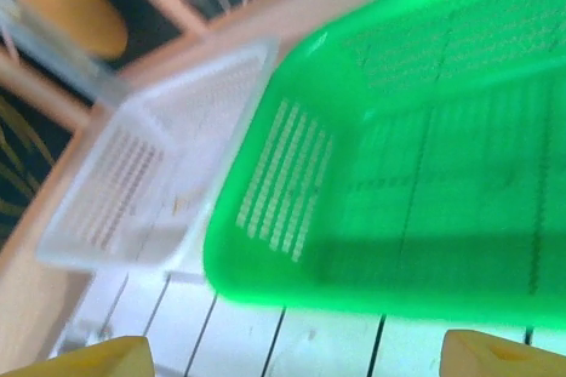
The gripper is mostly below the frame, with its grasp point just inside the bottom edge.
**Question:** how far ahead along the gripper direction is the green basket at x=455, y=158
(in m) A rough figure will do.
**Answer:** I'd say 0.28 metres.

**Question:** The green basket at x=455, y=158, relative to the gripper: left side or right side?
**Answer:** For the green basket at x=455, y=158, it's right.

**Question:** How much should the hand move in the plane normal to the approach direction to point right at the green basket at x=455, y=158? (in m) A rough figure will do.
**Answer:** You'd move 0.13 metres right and 0.08 metres down.

